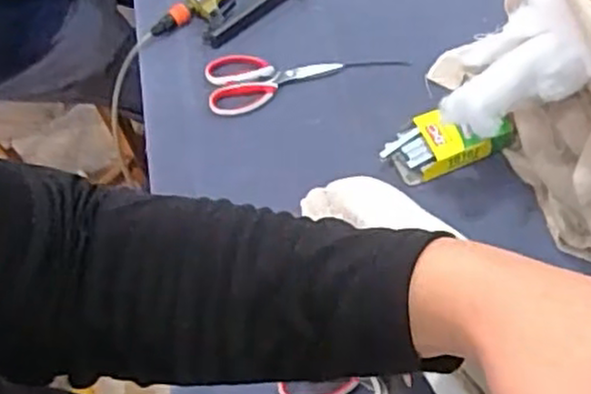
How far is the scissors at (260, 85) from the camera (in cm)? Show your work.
Edge pixels: (208, 86), (343, 70)
Physical size across the line of sight: about 19.4 cm
Size in the image = sqrt((343 - 208)^2 + (86 - 70)^2) = 136 px
Focal length: about 730 px
Depth = focal length * physical size / size in the image = 730 * 19.4 / 136 = 104.1 cm
